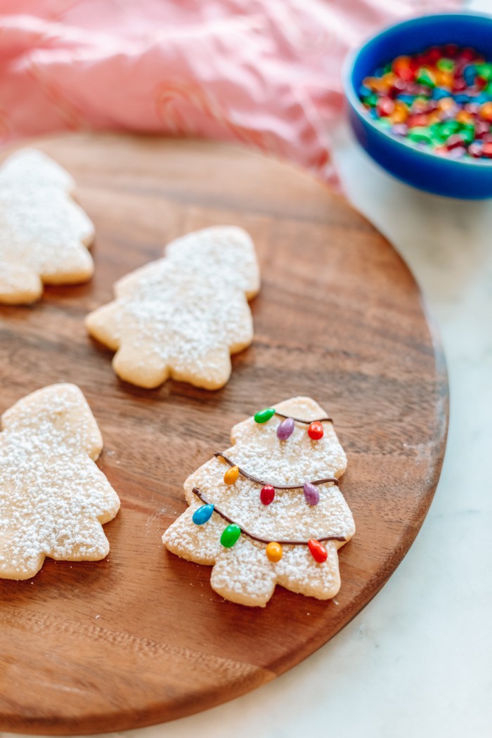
Tell me if the surface at 9,192 is farther away than the chocolate icing line at 259,537. Return a boolean.
True

Tell me if the surface at 329,209 is farther away than the christmas tree shaped cookie at 270,507. Return a boolean.
True

Tell me if the surface at 69,221 is farther away than the surface at 335,523. Return a boolean.
True

How far does the chocolate icing line at 259,537 sit from the christmas tree shaped cookie at 270,507? Give it in inches. Number only.
0.5

